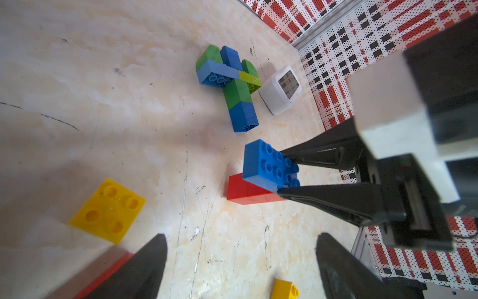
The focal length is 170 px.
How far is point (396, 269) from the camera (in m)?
0.578
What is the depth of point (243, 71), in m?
0.303
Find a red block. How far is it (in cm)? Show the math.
Position in the image: (244, 193)
Edges: (228, 185), (281, 200)
Apparent size = √((281 - 228)² + (200 - 185)²) = 55 px
True size ≈ 7.1 cm
Depth = focal length × true size / apparent size = 170 × 7.1 / 55 = 21.9 cm
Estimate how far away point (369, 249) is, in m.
0.605
